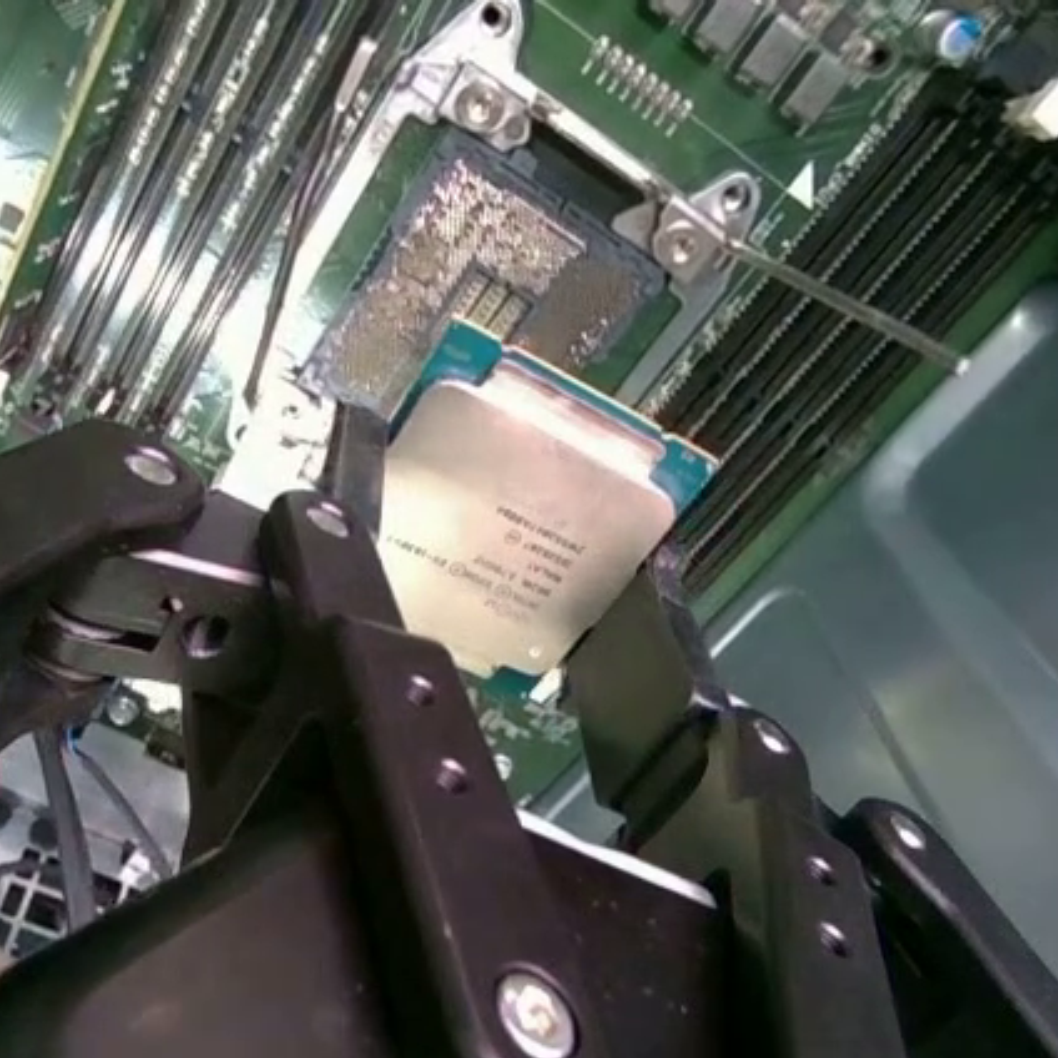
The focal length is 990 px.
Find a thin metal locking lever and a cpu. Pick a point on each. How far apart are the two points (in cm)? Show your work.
Thin metal locking lever: at (847, 315), depth ≈ 19.8 cm
Cpu: at (532, 525), depth ≈ 14.4 cm
Gap across the image ≈ 8.3 cm
Depth gap = 19.8 - 14.4 = 5.4 cm
Straight-line distance = sqrt(gap across the image^2 + depth gap^2) = sqrt(8.3^2 + 5.4^2) = 9.9 cm
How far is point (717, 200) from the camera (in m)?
0.187
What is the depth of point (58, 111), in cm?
17.9
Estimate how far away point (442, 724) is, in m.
0.083
